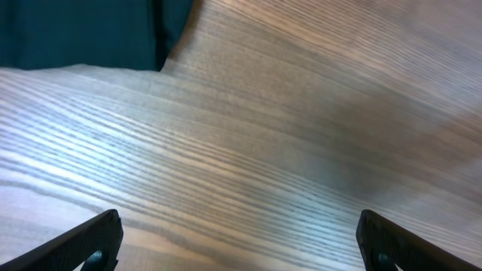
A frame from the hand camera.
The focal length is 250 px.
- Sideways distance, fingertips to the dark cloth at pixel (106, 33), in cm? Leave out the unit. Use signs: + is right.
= -9.8
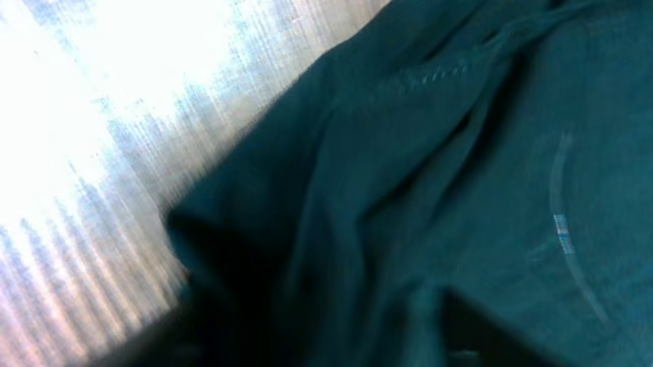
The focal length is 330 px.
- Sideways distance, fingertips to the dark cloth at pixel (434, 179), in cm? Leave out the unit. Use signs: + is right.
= +4.9
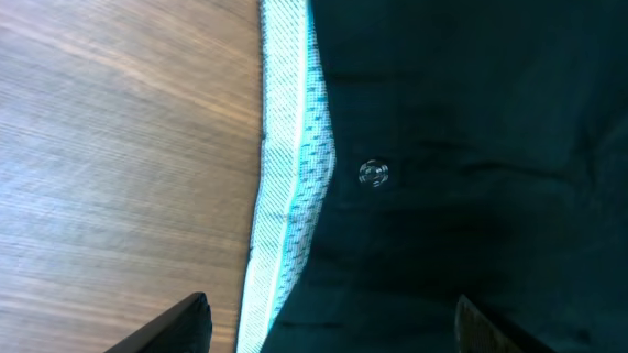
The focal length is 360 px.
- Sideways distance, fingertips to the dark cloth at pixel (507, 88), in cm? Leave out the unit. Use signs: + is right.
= +10.1
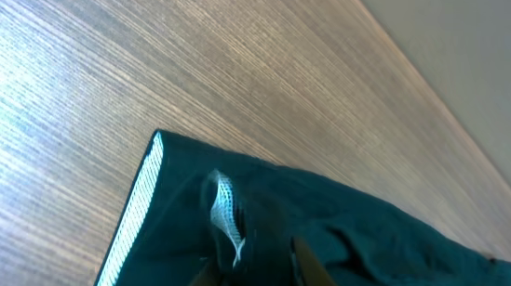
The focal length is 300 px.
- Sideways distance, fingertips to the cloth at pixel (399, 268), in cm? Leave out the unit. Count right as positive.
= +13.6
